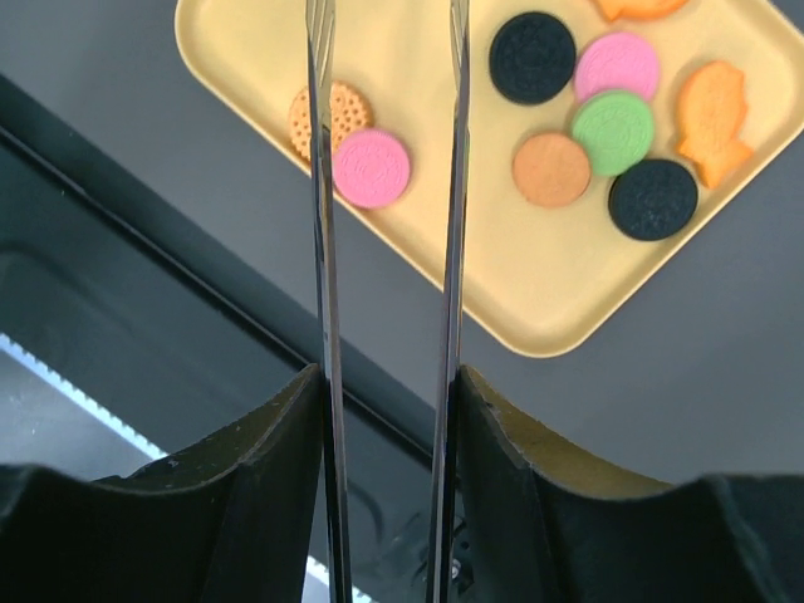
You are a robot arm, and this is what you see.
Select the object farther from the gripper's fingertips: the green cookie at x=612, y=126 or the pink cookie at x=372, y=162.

green cookie

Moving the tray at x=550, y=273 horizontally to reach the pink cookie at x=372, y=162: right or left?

left

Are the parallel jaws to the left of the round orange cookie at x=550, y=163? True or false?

True.

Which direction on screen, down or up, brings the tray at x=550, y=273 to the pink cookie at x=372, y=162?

up

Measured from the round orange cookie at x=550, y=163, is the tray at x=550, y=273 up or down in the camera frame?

down

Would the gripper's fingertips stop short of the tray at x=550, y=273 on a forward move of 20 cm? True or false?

False.

